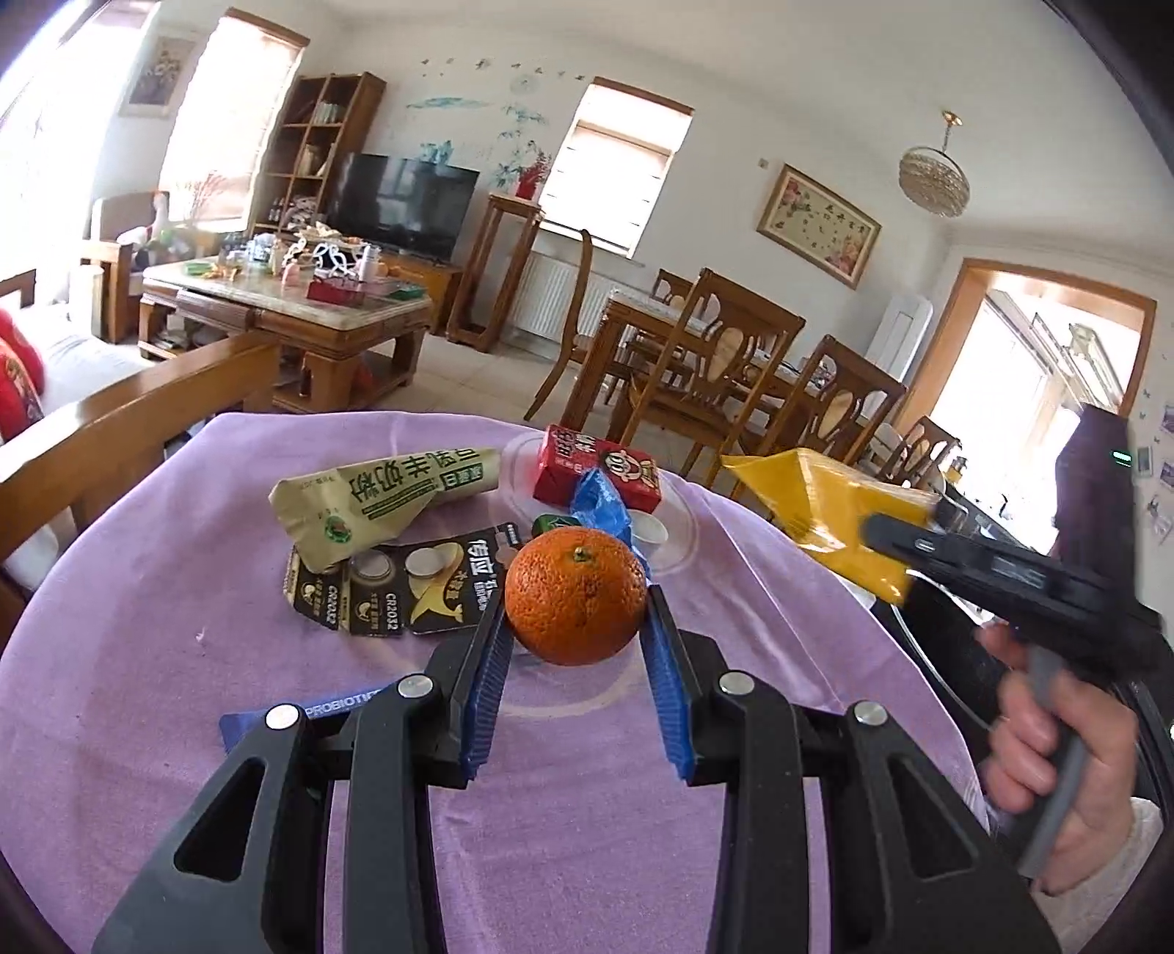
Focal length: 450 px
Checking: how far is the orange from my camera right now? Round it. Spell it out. Ten centimetres.
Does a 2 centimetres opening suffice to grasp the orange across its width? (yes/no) No.
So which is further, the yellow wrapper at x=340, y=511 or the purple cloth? The yellow wrapper.
